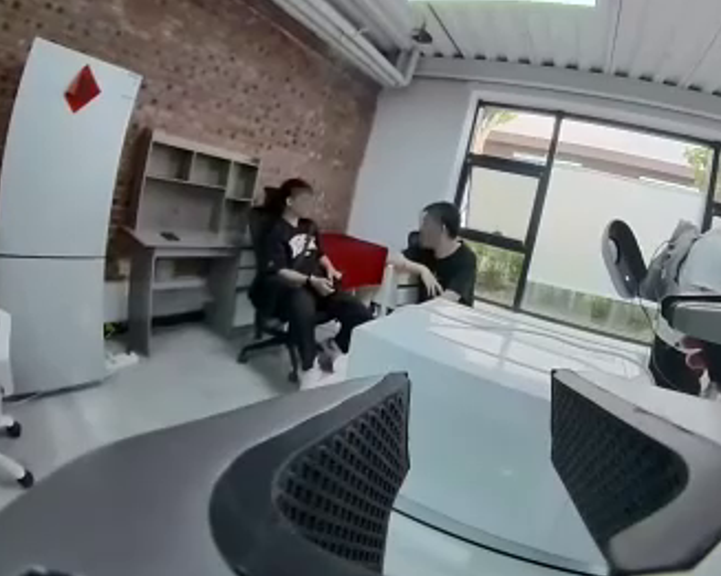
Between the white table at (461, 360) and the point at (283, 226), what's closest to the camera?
Should be the white table at (461, 360).
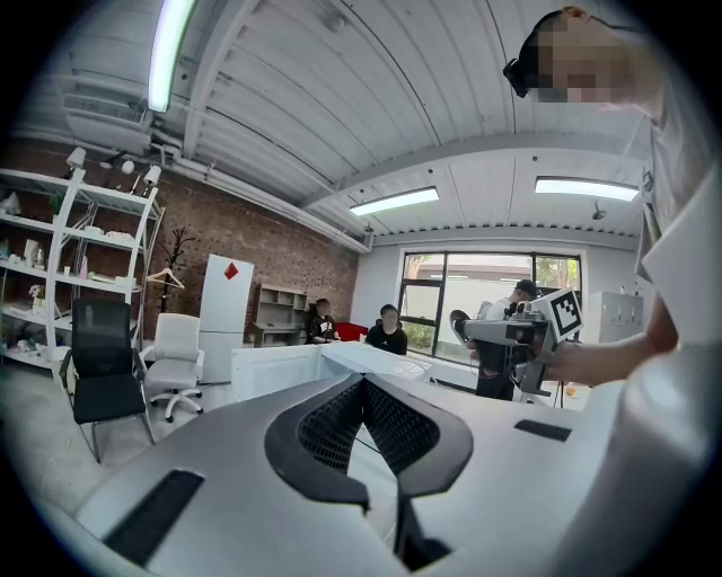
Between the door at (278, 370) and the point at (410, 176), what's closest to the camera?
Should be the door at (278, 370).
